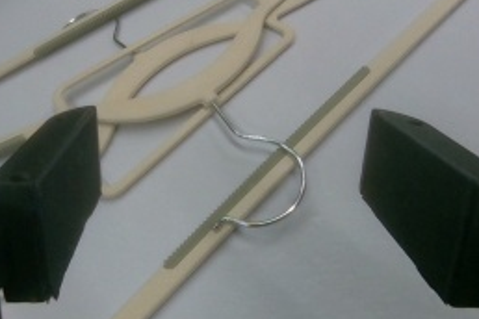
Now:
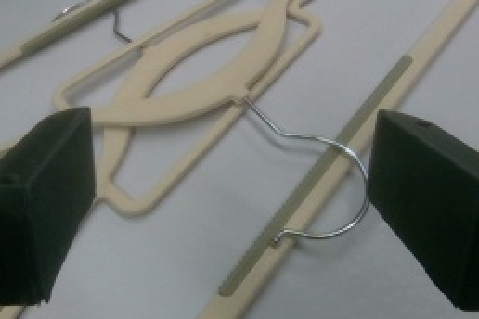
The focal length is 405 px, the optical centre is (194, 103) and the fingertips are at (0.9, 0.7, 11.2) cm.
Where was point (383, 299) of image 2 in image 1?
[301, 280]
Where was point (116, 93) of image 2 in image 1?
[107, 94]
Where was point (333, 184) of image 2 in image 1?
[276, 180]
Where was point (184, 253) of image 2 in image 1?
[143, 232]
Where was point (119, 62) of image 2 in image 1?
[113, 65]
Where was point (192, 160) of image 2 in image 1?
[162, 154]
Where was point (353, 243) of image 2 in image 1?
[285, 232]
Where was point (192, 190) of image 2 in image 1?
[157, 179]
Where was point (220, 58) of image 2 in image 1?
[199, 65]
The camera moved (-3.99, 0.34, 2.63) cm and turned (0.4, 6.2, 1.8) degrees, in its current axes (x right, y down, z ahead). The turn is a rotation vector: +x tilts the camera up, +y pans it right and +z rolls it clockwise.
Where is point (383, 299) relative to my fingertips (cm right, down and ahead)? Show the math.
In image 1: (301, 280)
Lens distortion: small
Without the rotation = (301, 280) rotated by (-0.4, -6.2, -1.8) degrees = (261, 277)
Parallax in x = 261 - 383 = -122 px
Pixels from centre = 261 - 194 = 67 px
Depth = (focal length * move right - pixels from centre * move ahead) / parallax = (405 * (-3.99) - 67 * 2.63) / (-122) = (-1615.95 - 176.21) / (-122) = -1792.16 / (-122) = 14.7 cm
Right of the camera = (x - centre x) * depth / focal length = (383 - 194) * 14.7 / 405 = 6.9 cm
Down from the camera = (y - centre y) * depth / focal length = (299 - 103) * 14.7 / 405 = 7.1 cm
From the fingertips = (right, down, depth) - fingertips = (6.9, 7.1, 14.7) - (0.9, 0.7, 11.2) = (6.0, 6.4, 3.5) cm
Between the fingers? no
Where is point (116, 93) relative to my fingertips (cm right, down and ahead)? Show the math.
In image 1: (107, 94)
Lens distortion: small
Without the rotation = (107, 94) rotated by (-0.4, -6.2, -1.8) degrees = (60, 100)
Parallax in x = 60 - 116 = -56 px
Pixels from centre = 60 - 194 = -134 px
Depth = (focal length * move right - pixels from centre * move ahead) / parallax = (405 * (-3.99) - (-134) * 2.63) / (-56) = (-1615.95 - (-352.42)) / (-56) = -1263.53 / (-56) = 22.6 cm
Right of the camera = (x - centre x) * depth / focal length = (116 - 194) * 22.6 / 405 = -4.4 cm
Down from the camera = (y - centre y) * depth / focal length = (93 - 103) * 22.6 / 405 = -0.6 cm
From the fingertips = (right, down, depth) - fingertips = (-4.4, -0.6, 22.6) - (0.9, 0.7, 11.2) = (-5.3, -1.3, 11.4) cm
Between the fingers? no
